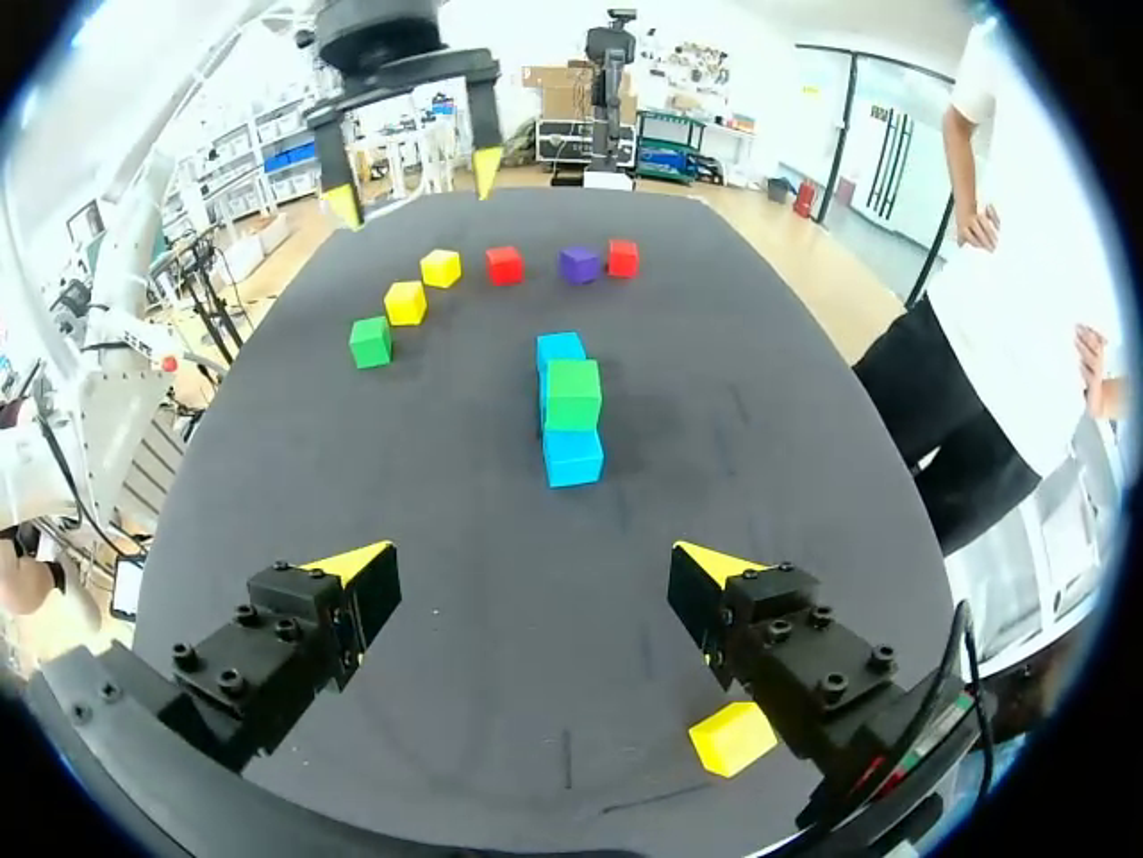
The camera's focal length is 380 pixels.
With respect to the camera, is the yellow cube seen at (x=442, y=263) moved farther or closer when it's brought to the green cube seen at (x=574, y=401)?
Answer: closer
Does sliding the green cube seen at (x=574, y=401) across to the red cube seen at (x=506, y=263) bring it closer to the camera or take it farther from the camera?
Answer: farther
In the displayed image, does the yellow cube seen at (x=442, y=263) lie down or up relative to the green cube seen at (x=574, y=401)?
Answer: up
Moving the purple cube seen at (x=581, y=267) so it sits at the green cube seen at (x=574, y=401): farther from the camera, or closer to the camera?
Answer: closer
